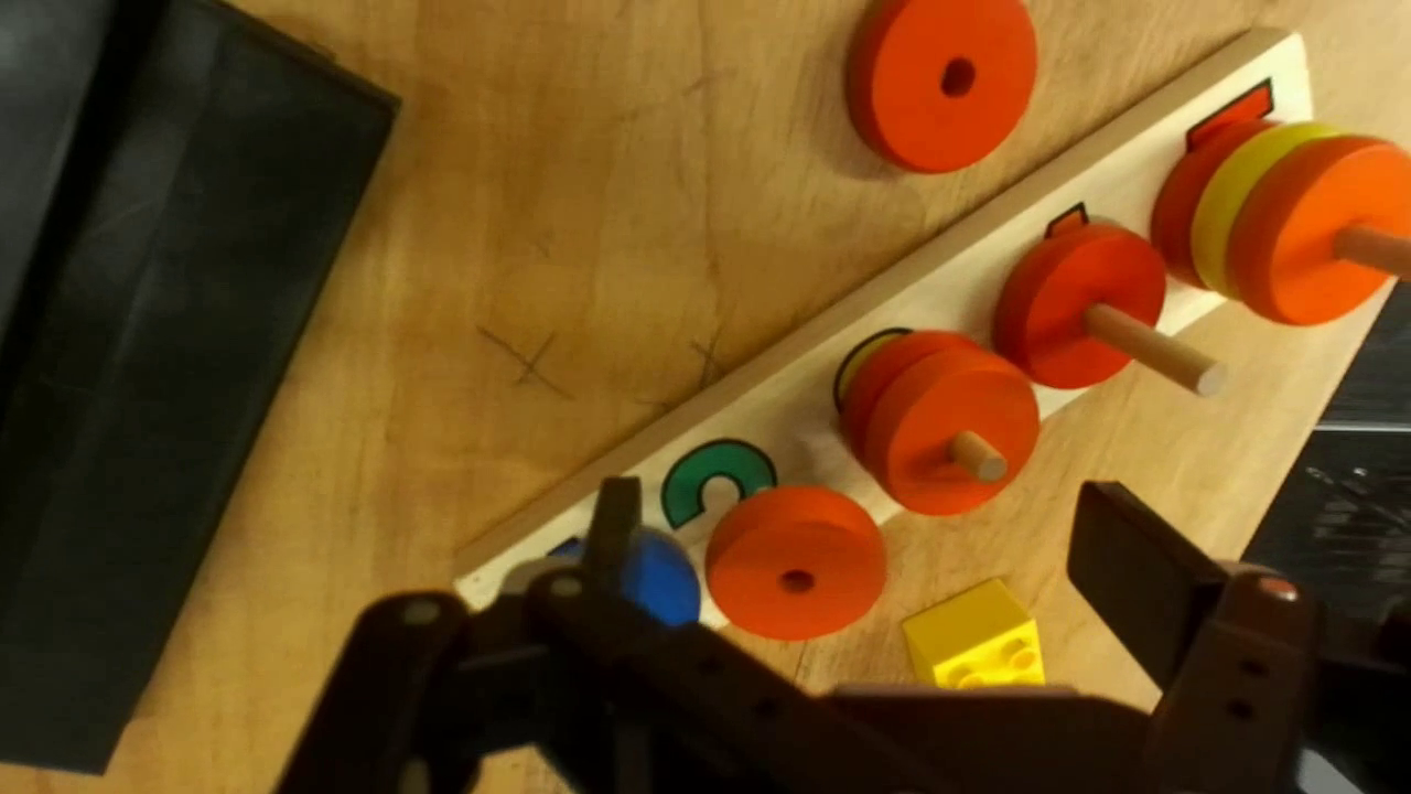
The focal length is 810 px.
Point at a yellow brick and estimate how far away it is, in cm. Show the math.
Pixel: (970, 634)
Endpoints: (909, 655), (1036, 627)
Size in pixels = sqrt((1036 - 909)^2 + (655 - 627)^2) = 130 px
Actual size ≈ 3.5 cm
Depth = focal length * actual size / size in pixels = 810 * 3.5 / 130 = 21.8 cm
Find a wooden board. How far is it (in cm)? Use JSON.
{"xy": [816, 410], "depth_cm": 17.8}
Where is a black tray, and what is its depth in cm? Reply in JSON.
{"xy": [197, 364], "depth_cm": 13.8}
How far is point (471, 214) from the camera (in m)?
0.152
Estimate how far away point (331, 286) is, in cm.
15.1
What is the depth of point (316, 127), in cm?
12.7
